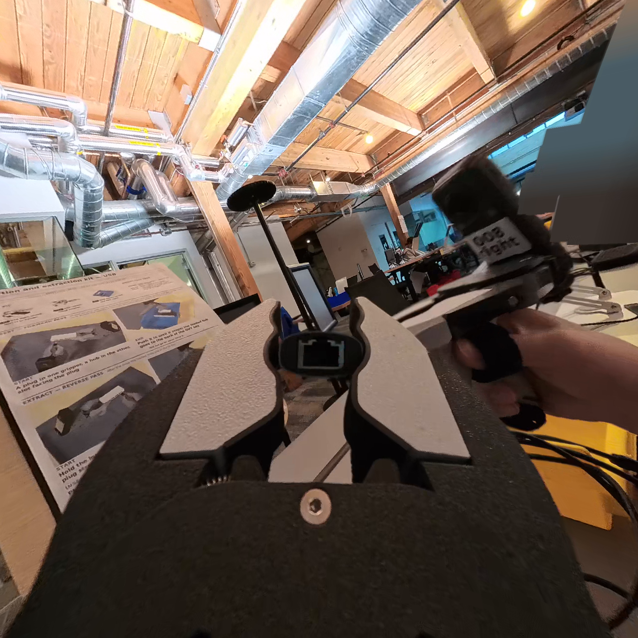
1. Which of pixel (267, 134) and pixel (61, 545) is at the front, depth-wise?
pixel (61, 545)
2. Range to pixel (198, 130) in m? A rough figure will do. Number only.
2.7
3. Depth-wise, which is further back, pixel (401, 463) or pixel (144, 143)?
pixel (144, 143)
